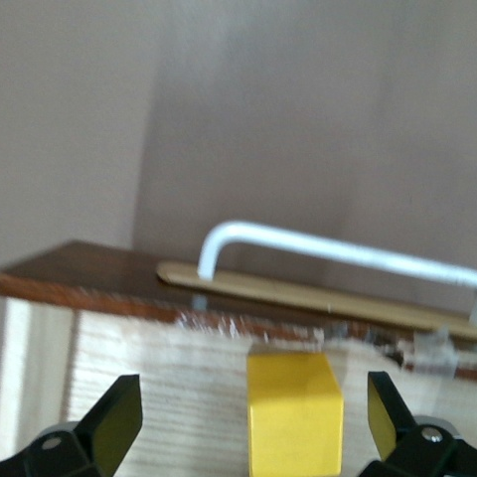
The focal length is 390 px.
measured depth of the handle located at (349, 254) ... 8.0 inches
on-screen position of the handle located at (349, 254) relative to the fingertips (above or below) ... above
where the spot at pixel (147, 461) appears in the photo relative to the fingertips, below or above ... below
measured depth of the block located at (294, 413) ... 7.7 inches
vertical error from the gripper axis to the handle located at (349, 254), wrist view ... up by 1.9 inches
